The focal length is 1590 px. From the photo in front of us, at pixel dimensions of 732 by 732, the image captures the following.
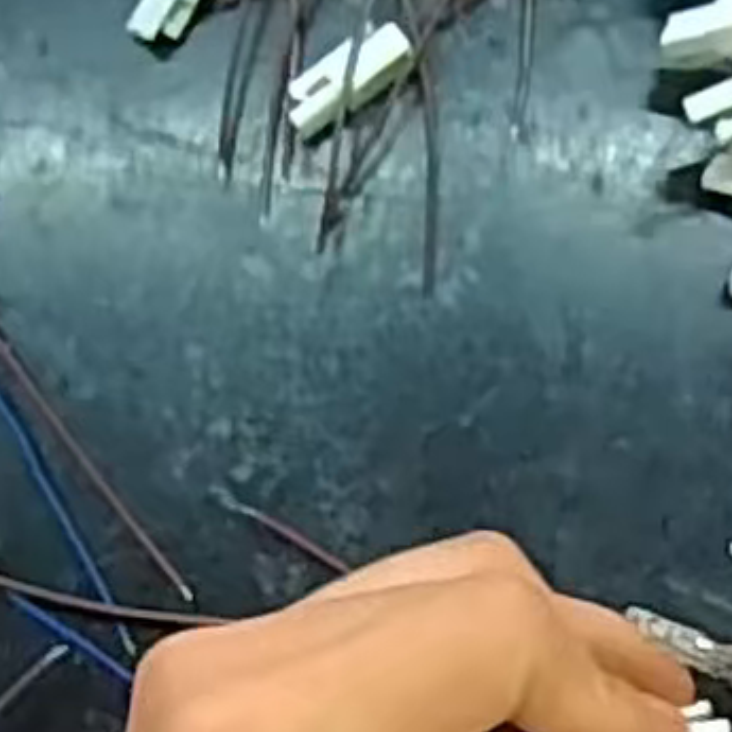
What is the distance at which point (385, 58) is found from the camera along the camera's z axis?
0.948 ft

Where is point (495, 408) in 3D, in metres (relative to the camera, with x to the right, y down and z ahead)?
(0.024, 0.008, 0.289)

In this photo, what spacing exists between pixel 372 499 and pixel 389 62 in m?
0.078

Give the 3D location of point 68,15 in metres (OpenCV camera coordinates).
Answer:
(-0.056, -0.066, 0.307)

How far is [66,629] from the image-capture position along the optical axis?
11.24 inches

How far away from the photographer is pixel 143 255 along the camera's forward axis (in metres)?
0.299

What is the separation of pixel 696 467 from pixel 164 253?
10.5 centimetres

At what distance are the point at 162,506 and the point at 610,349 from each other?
0.284 ft

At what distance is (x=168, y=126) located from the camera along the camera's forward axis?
303mm

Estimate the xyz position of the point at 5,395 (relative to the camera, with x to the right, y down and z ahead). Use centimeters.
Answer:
(-6.7, 0.6, 29.8)

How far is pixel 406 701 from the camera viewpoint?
20.8 cm

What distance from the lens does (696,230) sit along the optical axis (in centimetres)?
29.1

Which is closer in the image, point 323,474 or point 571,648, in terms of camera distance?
point 571,648

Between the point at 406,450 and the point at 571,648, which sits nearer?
the point at 571,648

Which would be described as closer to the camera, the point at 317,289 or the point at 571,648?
the point at 571,648

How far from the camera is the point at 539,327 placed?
29.0 cm

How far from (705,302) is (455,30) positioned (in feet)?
0.224

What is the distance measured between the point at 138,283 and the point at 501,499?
0.079 m

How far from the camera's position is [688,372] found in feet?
0.940

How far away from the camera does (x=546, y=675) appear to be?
21.8 centimetres
